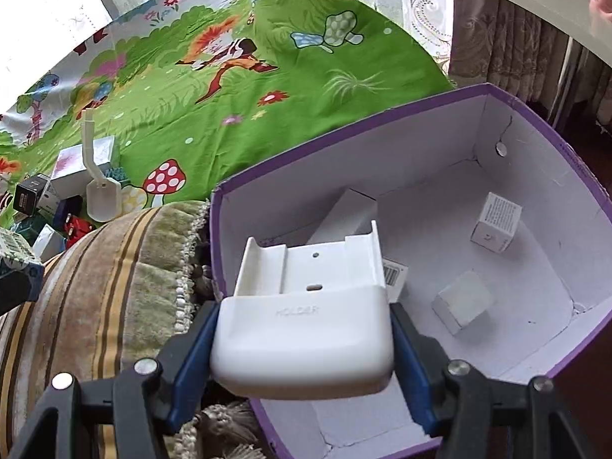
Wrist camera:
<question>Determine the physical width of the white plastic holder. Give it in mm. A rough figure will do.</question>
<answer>Approx. 58 millimetres</answer>
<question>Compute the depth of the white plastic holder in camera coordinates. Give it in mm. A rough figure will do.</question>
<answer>Approx. 96 millimetres</answer>
